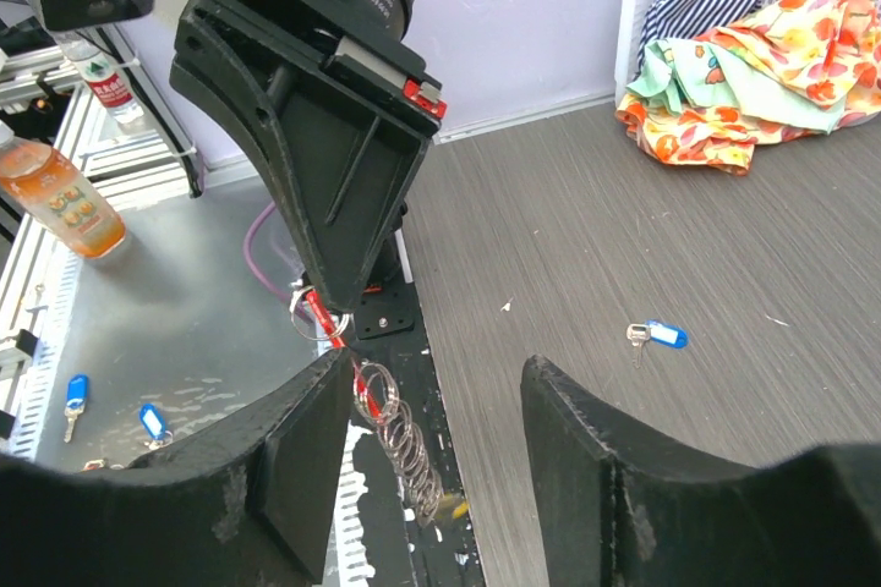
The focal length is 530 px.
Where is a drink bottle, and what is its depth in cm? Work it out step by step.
Location: (55, 186)
Opposite edges: (25, 210), (71, 162)
Size in the image = √((71 - 25)² + (210 - 162)²) = 66 px
True size ≈ 8.3 cm
Depth = focal length · true size / size in the image = 530 · 8.3 / 66 = 66.7 cm
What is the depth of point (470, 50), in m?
0.796
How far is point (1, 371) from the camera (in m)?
0.670
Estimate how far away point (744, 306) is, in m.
0.584
